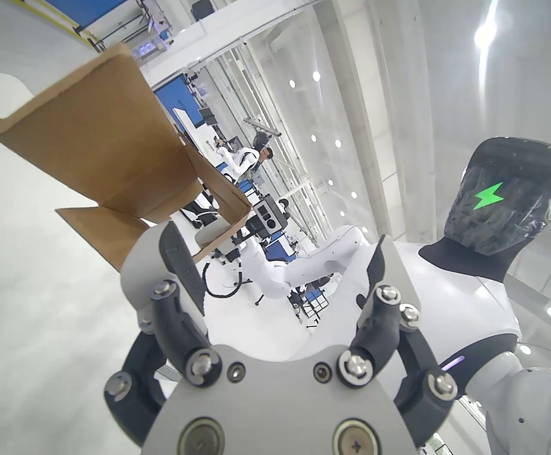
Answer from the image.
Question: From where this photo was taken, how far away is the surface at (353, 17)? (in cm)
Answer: 362 centimetres

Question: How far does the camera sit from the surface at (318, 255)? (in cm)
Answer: 61 centimetres

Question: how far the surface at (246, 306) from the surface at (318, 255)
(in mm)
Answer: 2581 millimetres

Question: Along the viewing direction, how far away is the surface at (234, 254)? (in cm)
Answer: 36 centimetres

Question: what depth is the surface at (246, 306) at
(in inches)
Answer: 114 inches

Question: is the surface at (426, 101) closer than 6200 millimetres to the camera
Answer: Yes

